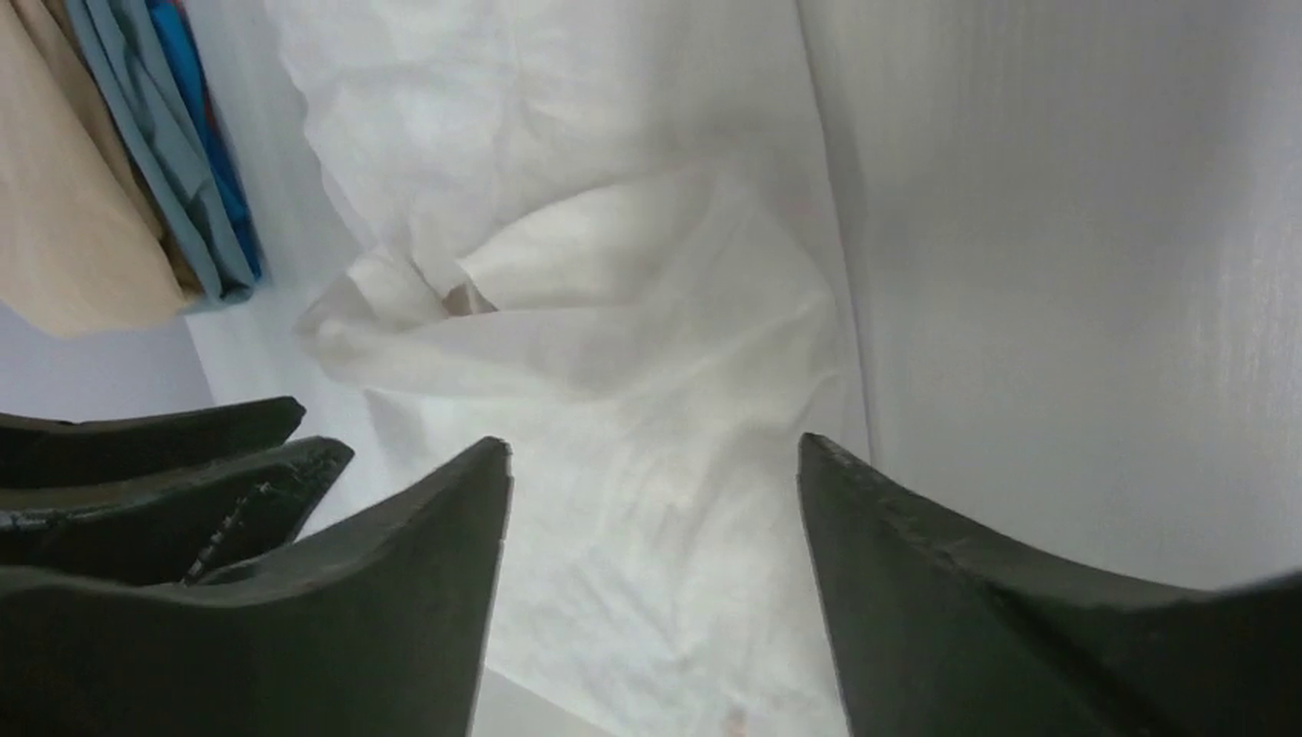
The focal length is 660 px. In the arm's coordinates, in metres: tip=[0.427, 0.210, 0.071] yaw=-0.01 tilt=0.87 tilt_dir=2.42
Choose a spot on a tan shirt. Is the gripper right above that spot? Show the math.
Tan shirt: pixel (62, 200)
Where the gripper would land: (777, 384)
Gap right in the image ≈ -0.400 m
Gap up in the image ≈ 0.030 m
Image right, in the arm's axes = (cos(yaw), sin(yaw)) = (cos(-0.01), sin(-0.01)) = (1.000, -0.010)
Image up, in the arm's axes = (-sin(yaw), cos(yaw)) = (0.010, 1.000)
Move = gap right × image right + gap up × image up = -0.400 × (1.000, -0.010) + 0.030 × (0.010, 1.000) = (-0.400, 0.034) m
New position = tip + move = (0.427, 0.210) + (-0.400, 0.034) = (0.027, 0.244) m
Distance to move = √((-0.400)² + 0.034²) = 0.401 m
Lined up (within 0.02 m)? 0.401 ≥ 0.02, so no
